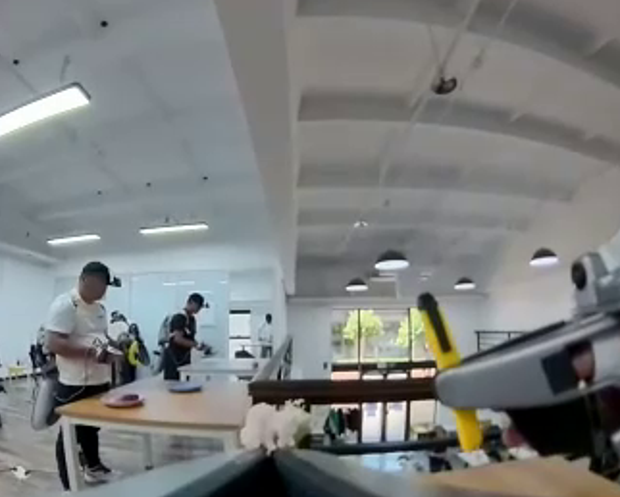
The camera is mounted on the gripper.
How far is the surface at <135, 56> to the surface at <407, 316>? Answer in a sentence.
The distance separating the surface at <135, 56> and the surface at <407, 316> is roughly 5.98 m.
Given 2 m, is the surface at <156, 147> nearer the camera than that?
Nope
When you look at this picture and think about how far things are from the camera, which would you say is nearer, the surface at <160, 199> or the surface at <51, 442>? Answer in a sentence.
Out of the surface at <160, 199> and the surface at <51, 442>, closest to the camera is the surface at <51, 442>.
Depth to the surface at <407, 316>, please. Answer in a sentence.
The range from the camera to the surface at <407, 316> is 5.85 m.
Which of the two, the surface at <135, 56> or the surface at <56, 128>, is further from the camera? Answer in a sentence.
Of the surface at <135, 56> and the surface at <56, 128>, the camera is farther from the surface at <56, 128>.
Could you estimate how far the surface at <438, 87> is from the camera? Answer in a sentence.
In camera coordinates, the surface at <438, 87> has a depth of 2.03 m.
